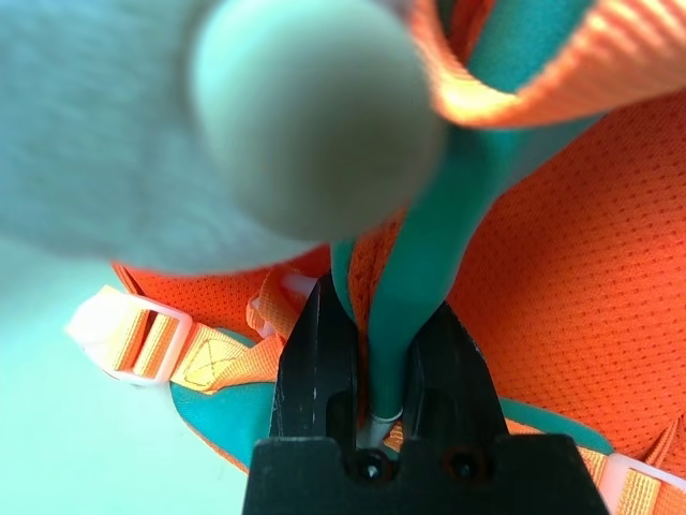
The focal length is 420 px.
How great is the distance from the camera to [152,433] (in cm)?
19.5

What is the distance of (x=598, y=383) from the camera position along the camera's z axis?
0.119 metres

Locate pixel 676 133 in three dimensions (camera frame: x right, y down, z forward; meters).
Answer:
(0.080, -0.029, 0.098)

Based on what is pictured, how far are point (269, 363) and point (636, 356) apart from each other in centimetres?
11.0

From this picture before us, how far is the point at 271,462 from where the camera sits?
6.1 cm

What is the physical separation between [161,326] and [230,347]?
2.6cm

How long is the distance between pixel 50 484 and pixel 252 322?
12.5 centimetres

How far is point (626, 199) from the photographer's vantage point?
0.104 m

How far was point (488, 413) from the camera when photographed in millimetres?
77

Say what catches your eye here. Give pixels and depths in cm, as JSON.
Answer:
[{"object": "teal strip", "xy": [405, 312], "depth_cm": 8.6}]

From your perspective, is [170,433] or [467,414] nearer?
[467,414]

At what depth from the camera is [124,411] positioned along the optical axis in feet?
0.661

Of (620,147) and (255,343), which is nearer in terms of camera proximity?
(620,147)

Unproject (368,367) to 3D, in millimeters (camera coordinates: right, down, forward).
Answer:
(7, 25, 96)

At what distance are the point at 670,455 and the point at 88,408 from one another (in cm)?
23.3

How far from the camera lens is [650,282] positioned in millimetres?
109

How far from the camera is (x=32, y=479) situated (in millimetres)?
183
